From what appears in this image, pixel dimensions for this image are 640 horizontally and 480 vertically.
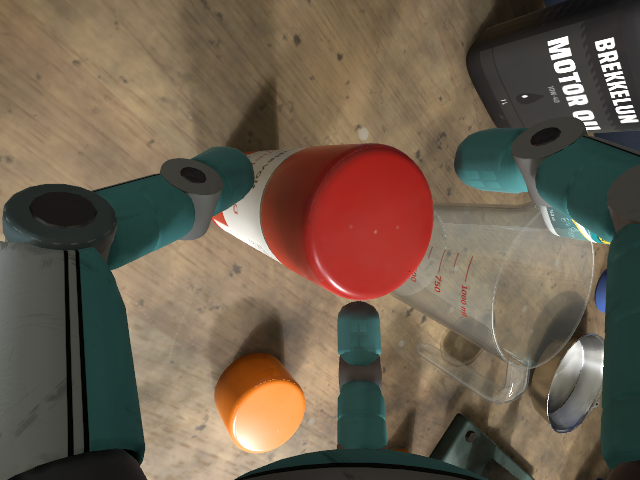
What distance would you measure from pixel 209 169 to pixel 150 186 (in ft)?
0.083

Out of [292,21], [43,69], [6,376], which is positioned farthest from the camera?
[292,21]

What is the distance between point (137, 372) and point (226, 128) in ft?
0.641

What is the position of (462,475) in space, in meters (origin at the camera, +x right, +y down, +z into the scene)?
(0.012, 0.020, 0.033)

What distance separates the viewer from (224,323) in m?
0.314

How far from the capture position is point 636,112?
309mm

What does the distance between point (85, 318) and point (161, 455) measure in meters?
0.297

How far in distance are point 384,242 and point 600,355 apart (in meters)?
0.602

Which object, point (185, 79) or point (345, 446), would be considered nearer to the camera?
point (345, 446)

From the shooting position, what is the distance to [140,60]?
25.3 centimetres

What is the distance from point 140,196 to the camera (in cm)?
10.3

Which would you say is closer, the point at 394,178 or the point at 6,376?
the point at 6,376

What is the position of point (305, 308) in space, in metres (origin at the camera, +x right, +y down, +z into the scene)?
(-0.013, 0.063, 0.349)

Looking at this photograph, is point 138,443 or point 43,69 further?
point 43,69

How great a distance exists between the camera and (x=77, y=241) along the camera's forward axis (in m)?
0.084

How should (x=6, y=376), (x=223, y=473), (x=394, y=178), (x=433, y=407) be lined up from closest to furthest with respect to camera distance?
(x=6, y=376)
(x=394, y=178)
(x=223, y=473)
(x=433, y=407)

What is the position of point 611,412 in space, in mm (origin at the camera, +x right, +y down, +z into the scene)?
(46, 27, 60)

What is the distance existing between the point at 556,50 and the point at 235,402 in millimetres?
377

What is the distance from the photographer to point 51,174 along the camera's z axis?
24.1cm

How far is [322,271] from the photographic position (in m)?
0.143

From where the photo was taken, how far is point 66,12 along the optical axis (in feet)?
0.757

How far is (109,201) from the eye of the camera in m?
0.097

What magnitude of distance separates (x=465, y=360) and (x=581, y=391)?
0.876 feet
